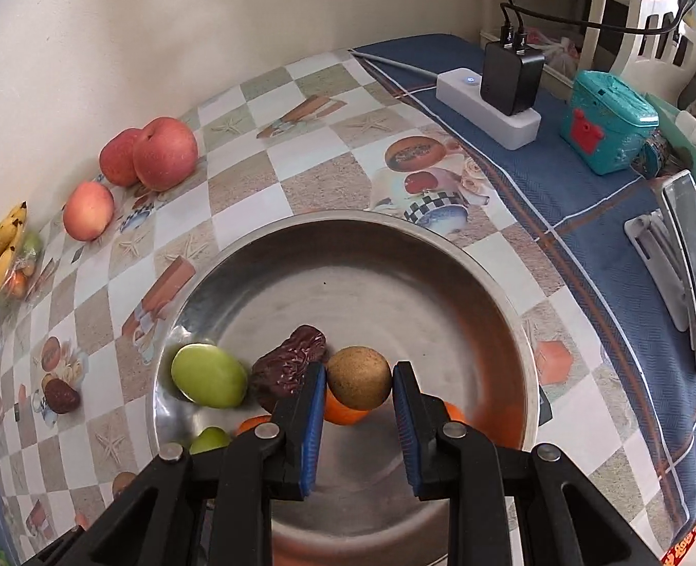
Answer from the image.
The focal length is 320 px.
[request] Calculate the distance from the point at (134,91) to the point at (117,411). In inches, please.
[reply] About 15.5 inches.
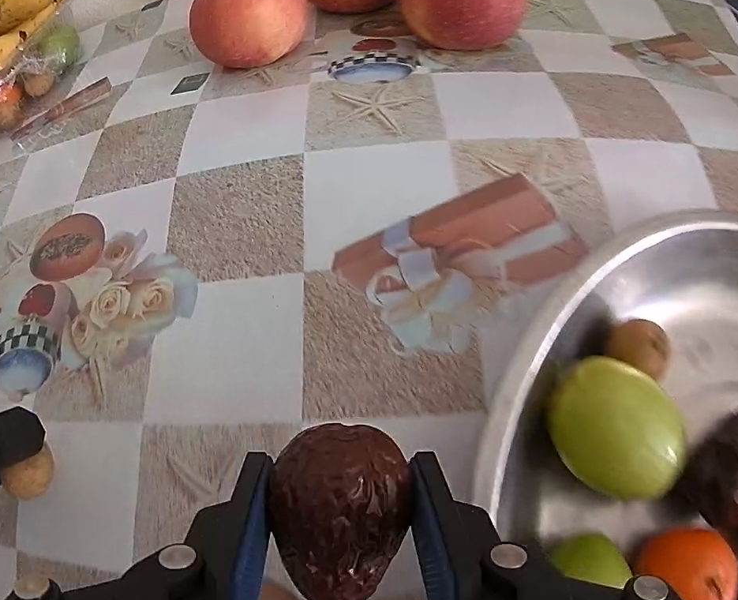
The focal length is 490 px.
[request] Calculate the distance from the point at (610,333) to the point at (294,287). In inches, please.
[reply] About 4.7 inches.
